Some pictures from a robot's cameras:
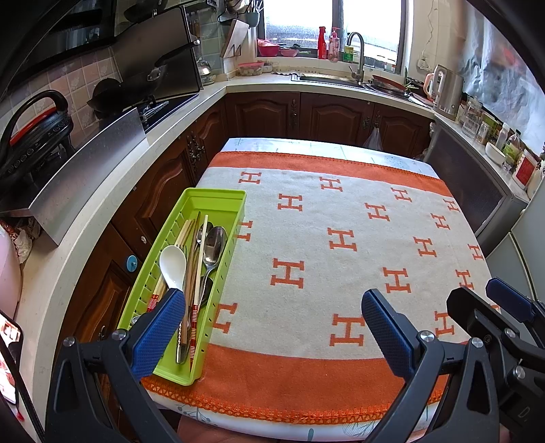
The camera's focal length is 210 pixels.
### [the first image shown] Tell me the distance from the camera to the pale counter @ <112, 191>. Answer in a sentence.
The z-distance from the camera to the pale counter @ <112, 191> is 29 cm.

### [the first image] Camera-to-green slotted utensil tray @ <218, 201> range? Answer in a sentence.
From the lens, the green slotted utensil tray @ <218, 201> is about 37 cm away.

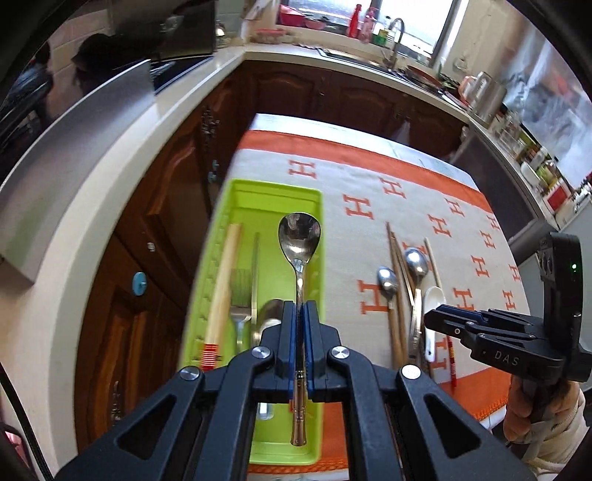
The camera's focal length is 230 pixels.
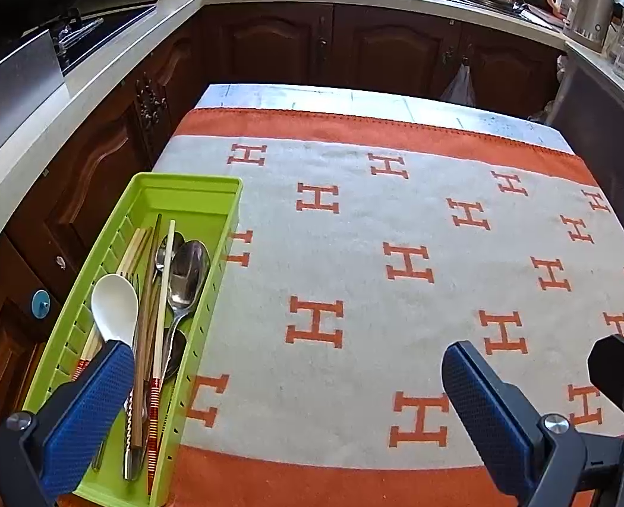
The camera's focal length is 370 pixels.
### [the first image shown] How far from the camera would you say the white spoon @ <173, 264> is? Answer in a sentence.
The scene depth at the white spoon @ <173, 264> is 28 cm.

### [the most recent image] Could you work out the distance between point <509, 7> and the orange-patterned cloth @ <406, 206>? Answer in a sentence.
The orange-patterned cloth @ <406, 206> lies at a distance from point <509, 7> of about 107 cm.

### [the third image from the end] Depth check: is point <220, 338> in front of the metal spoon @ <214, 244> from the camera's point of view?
Yep

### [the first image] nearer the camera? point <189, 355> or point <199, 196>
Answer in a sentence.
When point <189, 355> and point <199, 196> are compared by distance to the camera, the closer is point <189, 355>.

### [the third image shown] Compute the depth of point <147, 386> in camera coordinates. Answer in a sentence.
The depth of point <147, 386> is 24 cm.

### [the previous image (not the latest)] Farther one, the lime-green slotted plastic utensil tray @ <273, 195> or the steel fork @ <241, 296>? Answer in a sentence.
Between the lime-green slotted plastic utensil tray @ <273, 195> and the steel fork @ <241, 296>, the greater distance from the camera belongs to the lime-green slotted plastic utensil tray.

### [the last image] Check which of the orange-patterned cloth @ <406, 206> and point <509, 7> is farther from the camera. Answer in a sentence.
Measured from the camera, the farther of the orange-patterned cloth @ <406, 206> and point <509, 7> is point <509, 7>.

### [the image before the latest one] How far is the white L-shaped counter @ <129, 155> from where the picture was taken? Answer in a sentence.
The estimated depth of the white L-shaped counter @ <129, 155> from the camera is 20 cm.

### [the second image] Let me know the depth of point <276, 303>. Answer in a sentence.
Point <276, 303> has a depth from the camera of 23 cm.

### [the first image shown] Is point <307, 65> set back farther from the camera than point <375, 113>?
Yep

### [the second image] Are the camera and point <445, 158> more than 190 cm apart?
Nope

